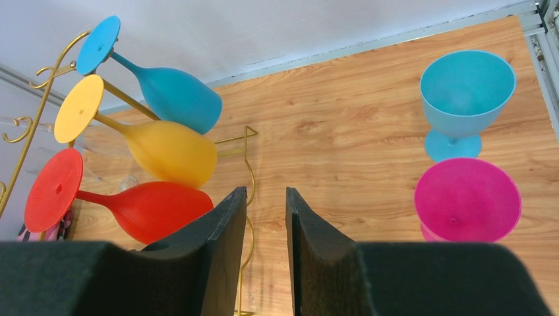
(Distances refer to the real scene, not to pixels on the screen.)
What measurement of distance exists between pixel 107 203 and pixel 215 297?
255 mm

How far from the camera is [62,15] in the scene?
1.902 feet

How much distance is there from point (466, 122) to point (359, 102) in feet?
0.809

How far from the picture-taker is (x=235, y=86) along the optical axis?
68.6 cm

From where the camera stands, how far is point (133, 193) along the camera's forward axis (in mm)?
299

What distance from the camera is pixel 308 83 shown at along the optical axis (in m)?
0.592

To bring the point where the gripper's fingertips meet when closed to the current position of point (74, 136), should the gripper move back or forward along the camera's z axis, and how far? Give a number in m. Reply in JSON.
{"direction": "forward", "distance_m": 0.114}

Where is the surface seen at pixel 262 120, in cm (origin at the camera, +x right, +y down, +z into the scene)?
(-3.2, -7.8, 61.0)

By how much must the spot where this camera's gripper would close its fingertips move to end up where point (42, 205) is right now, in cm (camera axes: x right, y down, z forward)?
(-19.6, 2.3, 9.3)

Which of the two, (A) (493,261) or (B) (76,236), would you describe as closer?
(A) (493,261)

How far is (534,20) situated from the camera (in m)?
0.460

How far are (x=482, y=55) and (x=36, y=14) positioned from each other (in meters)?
0.796

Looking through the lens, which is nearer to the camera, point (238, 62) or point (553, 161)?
point (553, 161)

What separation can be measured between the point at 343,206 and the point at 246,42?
402 millimetres

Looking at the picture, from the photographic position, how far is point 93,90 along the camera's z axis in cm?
27.7

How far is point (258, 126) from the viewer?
1.993 ft

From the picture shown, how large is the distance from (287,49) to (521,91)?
0.421 meters

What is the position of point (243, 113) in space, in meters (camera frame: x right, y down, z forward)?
(-0.075, -0.097, 0.641)

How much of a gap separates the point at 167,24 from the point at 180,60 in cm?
11.1

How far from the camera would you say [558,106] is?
41.0cm

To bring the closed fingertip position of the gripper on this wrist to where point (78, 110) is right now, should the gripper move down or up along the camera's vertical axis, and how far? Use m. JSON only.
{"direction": "up", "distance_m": 0.066}

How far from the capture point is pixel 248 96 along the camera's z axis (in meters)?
0.655

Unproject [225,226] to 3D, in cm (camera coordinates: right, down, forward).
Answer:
(-1.6, 2.3, 9.1)

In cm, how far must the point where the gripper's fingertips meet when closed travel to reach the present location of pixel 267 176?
40.3

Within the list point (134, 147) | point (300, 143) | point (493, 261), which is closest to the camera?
point (493, 261)

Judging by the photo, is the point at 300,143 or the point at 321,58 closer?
the point at 300,143

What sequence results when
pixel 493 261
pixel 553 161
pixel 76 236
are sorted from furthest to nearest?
pixel 76 236, pixel 553 161, pixel 493 261
